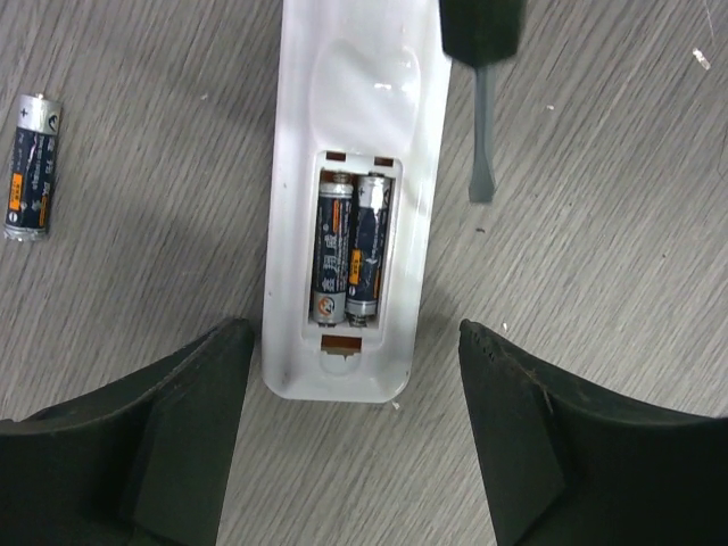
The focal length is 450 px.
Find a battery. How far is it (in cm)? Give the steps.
Position in the image: (39, 114)
Edge pixels: (25, 240), (41, 95)
Apparent size = √((41 - 25)² + (240 - 95)²) = 146 px
True size ≈ 4.2 cm
Distance = focal length × true size / apparent size = 450 × 4.2 / 146 = 12.9 cm
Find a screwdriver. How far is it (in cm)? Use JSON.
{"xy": [481, 29], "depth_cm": 6.5}
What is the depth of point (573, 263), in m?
0.160
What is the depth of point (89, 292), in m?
0.144
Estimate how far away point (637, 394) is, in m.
0.174
